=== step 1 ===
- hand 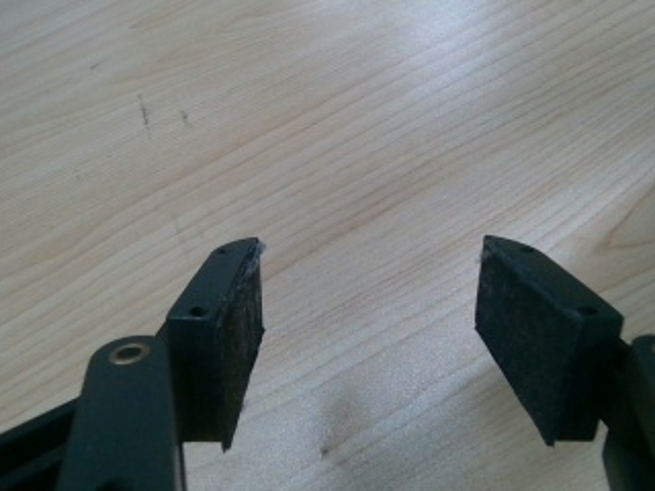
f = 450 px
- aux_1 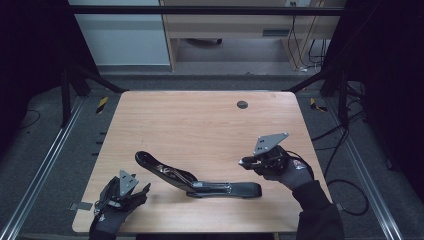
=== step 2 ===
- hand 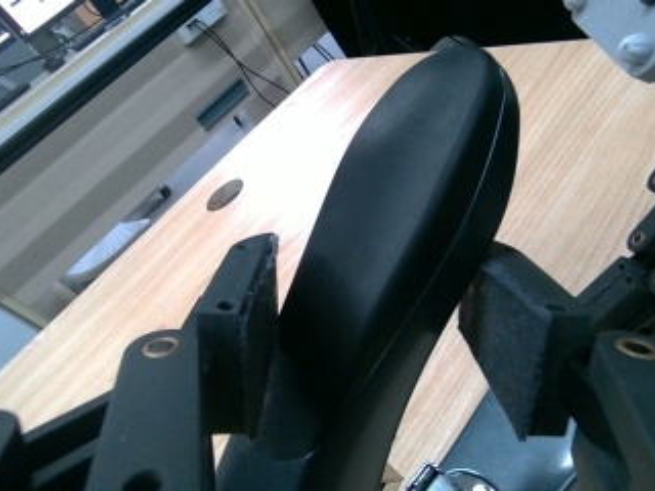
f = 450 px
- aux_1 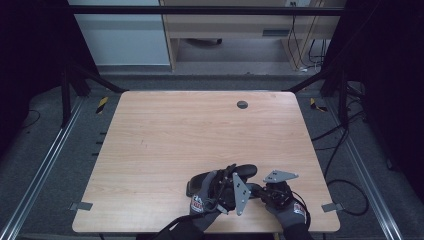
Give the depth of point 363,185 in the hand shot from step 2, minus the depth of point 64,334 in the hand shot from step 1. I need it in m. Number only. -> -0.089
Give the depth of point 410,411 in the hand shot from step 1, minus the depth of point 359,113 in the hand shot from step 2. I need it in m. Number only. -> -0.321
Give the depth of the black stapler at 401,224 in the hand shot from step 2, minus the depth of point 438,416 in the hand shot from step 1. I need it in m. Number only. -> -0.055
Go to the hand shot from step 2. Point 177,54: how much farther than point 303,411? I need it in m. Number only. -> 1.294
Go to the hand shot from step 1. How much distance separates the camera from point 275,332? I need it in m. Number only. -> 0.163
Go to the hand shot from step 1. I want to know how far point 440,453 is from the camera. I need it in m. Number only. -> 0.131
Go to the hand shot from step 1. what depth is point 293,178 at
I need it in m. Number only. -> 0.199
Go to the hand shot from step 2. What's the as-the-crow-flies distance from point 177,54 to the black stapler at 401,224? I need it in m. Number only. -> 1.505
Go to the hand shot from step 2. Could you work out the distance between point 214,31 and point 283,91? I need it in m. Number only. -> 0.310
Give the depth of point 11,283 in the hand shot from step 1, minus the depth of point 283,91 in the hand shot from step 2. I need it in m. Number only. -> -1.409
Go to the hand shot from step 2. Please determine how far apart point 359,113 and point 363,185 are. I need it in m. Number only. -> 0.390
